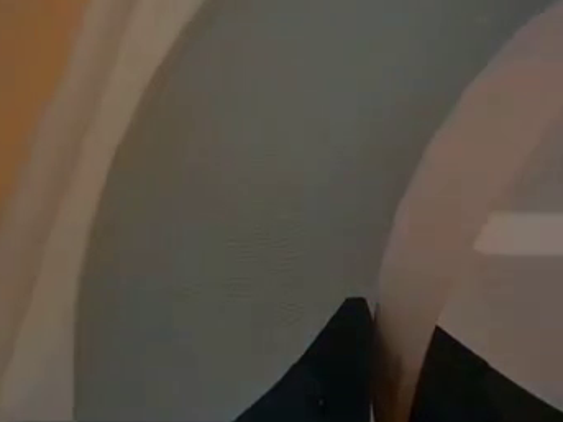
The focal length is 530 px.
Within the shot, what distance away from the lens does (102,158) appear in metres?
0.157

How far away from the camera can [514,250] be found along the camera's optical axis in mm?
135

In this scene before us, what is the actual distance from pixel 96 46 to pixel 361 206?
89 mm

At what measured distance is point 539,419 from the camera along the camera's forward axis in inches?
2.25

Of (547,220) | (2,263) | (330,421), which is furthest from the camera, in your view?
(2,263)

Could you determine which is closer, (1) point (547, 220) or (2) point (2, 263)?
(1) point (547, 220)

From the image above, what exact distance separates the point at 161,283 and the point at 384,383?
0.086 meters

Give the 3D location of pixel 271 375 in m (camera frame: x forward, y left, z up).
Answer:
(0.160, 0.003, -0.050)

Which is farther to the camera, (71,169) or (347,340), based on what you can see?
(71,169)

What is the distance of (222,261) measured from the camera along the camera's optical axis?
0.522ft

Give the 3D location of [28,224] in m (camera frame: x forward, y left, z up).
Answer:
(0.157, 0.071, -0.004)

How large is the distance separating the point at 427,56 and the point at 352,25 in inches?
0.98

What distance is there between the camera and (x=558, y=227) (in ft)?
0.438

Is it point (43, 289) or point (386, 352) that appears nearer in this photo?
point (386, 352)

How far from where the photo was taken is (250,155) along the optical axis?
15.9cm

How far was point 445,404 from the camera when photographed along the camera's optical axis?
0.063m

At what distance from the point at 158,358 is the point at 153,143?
0.063 metres

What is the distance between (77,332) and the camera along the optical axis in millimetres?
157

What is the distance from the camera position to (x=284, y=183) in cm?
16.0

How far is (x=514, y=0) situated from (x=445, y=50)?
2.8 cm

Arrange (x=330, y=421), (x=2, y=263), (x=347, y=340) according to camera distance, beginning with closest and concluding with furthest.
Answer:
(x=330, y=421)
(x=347, y=340)
(x=2, y=263)

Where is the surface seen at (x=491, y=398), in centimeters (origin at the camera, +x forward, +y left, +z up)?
(6.3, -2.6, -2.3)
